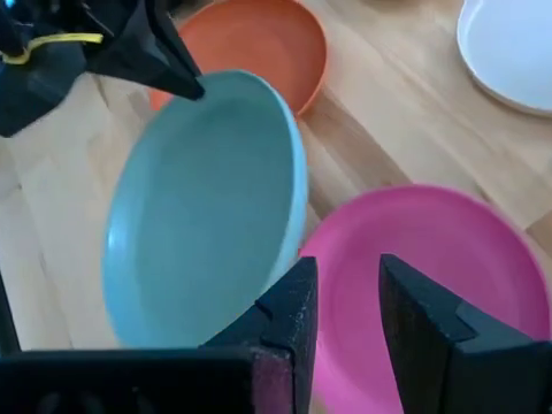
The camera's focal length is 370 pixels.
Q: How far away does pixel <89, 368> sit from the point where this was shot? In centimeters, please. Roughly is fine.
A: 4 cm
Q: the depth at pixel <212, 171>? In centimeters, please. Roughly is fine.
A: 25 cm
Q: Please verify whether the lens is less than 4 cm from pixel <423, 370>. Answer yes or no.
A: no
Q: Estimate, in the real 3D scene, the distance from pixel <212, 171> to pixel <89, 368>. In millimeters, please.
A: 217 mm
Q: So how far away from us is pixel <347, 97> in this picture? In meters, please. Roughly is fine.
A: 0.38 m
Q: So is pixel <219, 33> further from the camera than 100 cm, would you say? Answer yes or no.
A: no
